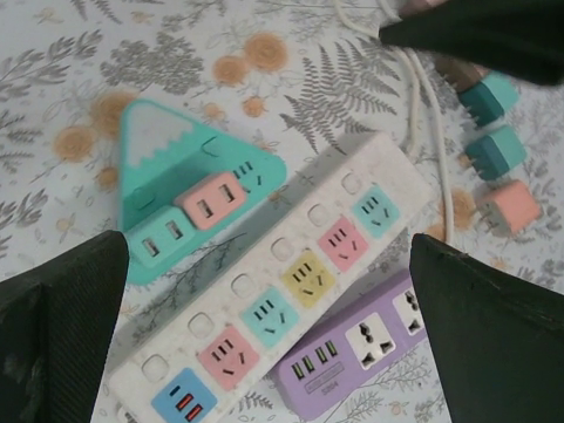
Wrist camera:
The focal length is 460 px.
For the fingers to line up with the white power strip at [279, 306], the hand should shift 1.1 cm to the right.
The along-axis distance from the fingertips to the purple strip at [373, 353] works out to 5.0 cm.
The gap from the gripper tips to the pink plug at [211, 199] is around 15.6 cm.
Ignoring sideways offset, the teal triangular socket at [155, 142] is ahead of the fingertips along the gripper's pointing direction by 15.6 cm.
The off-center distance of the purple strip at [373, 353] from the gripper centerline is 8.5 cm to the right.
